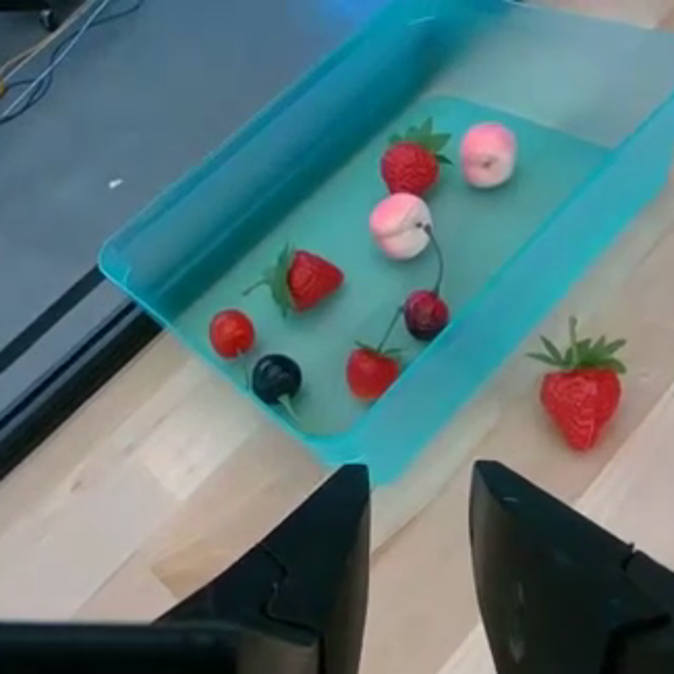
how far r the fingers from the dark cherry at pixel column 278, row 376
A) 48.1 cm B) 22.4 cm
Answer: B
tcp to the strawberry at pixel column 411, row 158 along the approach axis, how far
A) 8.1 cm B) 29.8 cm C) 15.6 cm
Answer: B
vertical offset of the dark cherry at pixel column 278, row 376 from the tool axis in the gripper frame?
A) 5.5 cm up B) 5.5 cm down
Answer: B
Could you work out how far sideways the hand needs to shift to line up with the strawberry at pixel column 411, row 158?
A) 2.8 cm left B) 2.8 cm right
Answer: B
